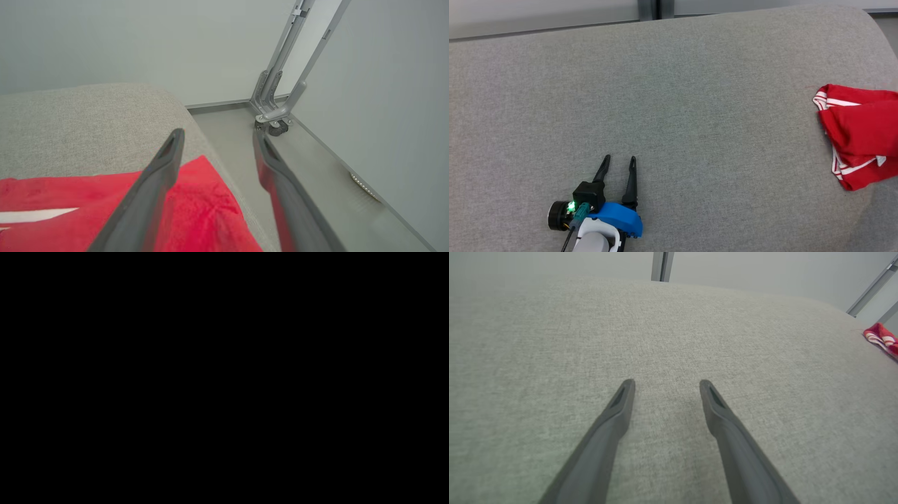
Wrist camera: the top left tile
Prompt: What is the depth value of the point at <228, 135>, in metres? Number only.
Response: 0.732

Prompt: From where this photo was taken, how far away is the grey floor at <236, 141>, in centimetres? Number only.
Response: 71.7

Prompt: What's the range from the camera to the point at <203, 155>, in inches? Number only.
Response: 10.2

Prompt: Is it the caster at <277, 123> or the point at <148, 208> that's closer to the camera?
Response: point at <148, 208>

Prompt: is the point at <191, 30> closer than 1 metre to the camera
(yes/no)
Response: Yes

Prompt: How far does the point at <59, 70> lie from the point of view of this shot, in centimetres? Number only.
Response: 48.2

